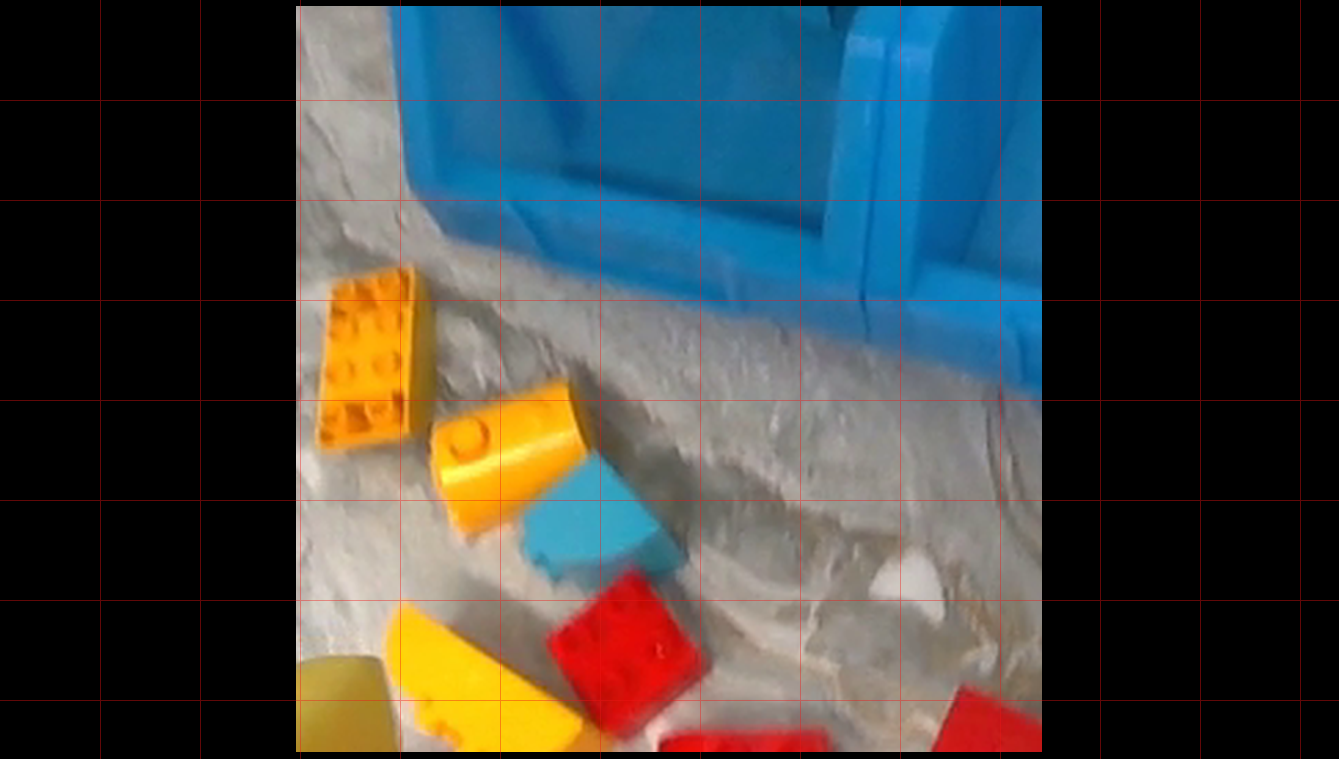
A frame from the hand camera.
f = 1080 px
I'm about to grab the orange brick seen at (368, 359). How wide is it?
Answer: 3.6 cm
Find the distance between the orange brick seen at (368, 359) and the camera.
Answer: 35.2 cm
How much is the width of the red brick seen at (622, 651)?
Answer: 3.2 cm
